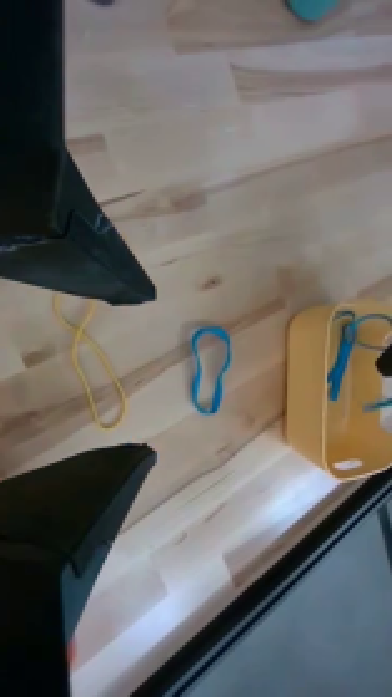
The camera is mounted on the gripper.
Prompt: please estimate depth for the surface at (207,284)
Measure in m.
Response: 0.293

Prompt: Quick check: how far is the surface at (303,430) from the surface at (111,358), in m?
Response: 0.175

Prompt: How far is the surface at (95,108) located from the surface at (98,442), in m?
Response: 0.236

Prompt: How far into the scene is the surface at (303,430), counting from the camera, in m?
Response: 0.308

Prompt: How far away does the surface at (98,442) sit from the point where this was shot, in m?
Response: 0.258

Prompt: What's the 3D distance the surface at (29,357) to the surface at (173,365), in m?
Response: 0.104

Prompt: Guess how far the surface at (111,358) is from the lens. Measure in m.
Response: 0.259

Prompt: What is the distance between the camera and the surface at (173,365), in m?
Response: 0.282

